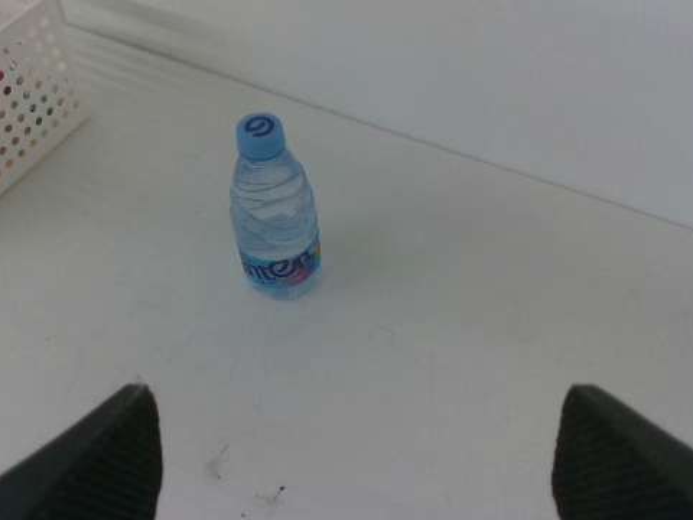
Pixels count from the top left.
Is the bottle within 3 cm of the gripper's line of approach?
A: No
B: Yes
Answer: A
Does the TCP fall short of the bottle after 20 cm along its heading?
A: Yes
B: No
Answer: A
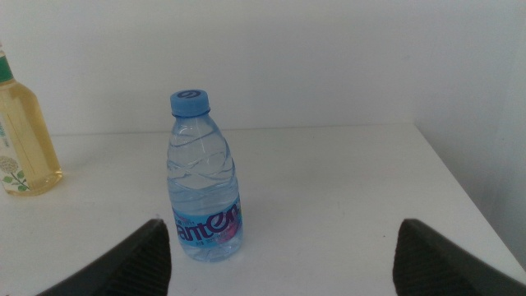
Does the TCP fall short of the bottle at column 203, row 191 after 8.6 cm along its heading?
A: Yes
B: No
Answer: A
